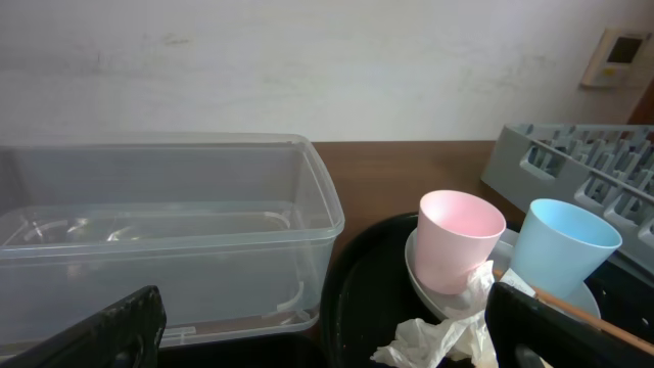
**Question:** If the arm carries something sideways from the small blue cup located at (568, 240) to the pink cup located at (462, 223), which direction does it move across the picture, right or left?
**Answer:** left

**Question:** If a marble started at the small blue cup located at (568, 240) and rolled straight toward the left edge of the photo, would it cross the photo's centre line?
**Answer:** yes

